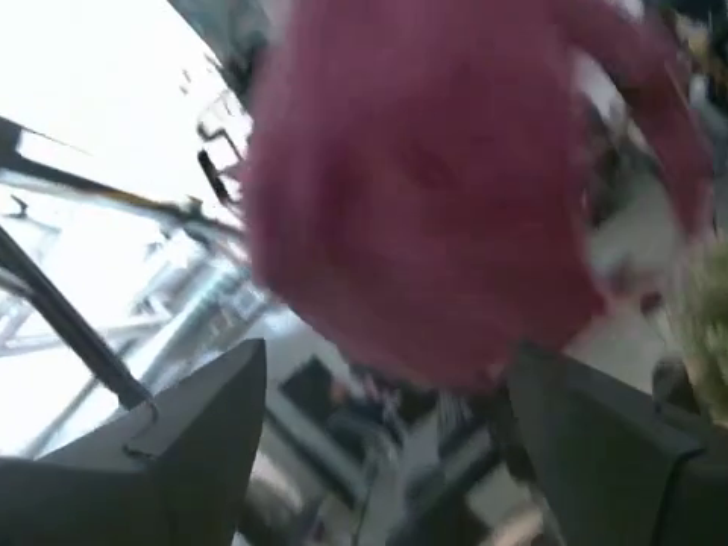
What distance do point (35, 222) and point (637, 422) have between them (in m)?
3.792

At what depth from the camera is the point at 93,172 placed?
5.865ft

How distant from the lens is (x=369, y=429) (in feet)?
13.642

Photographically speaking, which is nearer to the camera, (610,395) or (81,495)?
(81,495)

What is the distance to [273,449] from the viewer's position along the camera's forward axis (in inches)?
196.65

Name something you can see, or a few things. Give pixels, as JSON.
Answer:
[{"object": "raised hat", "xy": [440, 181]}]

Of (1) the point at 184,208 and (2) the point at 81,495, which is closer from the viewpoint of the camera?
(2) the point at 81,495

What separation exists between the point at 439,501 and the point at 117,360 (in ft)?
2.262

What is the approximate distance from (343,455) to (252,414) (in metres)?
4.950

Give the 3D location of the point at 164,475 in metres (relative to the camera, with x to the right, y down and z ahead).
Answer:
(-0.024, 0.024, 0.057)

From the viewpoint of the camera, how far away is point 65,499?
4.0 cm

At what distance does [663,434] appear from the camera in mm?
65

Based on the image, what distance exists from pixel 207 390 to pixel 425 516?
106.7 cm

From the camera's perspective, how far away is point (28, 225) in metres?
3.095

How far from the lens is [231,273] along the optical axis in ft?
16.817

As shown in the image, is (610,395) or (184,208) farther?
(184,208)

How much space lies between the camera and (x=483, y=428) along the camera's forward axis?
3.587 ft

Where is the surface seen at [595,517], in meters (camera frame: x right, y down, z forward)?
(0.036, 0.038, 0.077)
